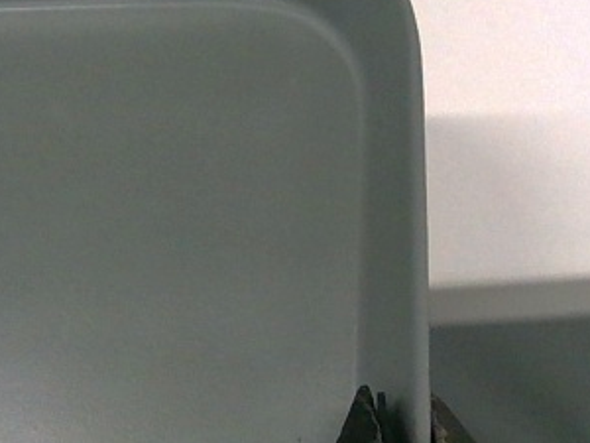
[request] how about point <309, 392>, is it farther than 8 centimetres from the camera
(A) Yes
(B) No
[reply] A
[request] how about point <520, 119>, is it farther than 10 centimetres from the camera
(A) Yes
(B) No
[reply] A
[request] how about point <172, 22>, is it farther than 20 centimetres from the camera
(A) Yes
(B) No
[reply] B
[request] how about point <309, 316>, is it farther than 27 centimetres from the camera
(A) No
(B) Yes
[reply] A
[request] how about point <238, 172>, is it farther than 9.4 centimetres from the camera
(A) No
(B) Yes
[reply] B
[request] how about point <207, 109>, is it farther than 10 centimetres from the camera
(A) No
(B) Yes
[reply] B
